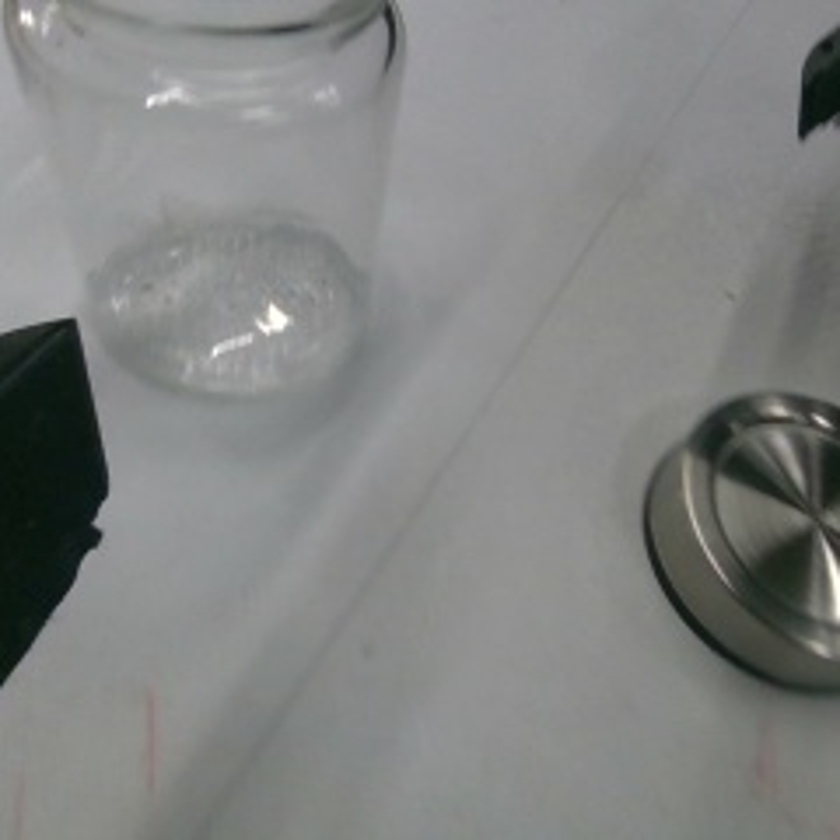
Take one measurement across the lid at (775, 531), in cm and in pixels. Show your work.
Physical size ≈ 7.1 cm
Opposite edges: (724, 405), (839, 690)
Apparent size = √((839 - 724)² + (690 - 405)²) = 307 px
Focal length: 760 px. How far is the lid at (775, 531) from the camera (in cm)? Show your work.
Depth = focal length · physical size / apparent size = 760 · 7.1 / 307 = 17.6 cm
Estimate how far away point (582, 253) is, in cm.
24.7
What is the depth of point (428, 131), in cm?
27.1
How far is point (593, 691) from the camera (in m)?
0.164
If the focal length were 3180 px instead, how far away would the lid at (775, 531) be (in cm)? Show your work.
Depth = focal length · physical size / apparent size = 3180 · 7.1 / 307 = 73.5 cm
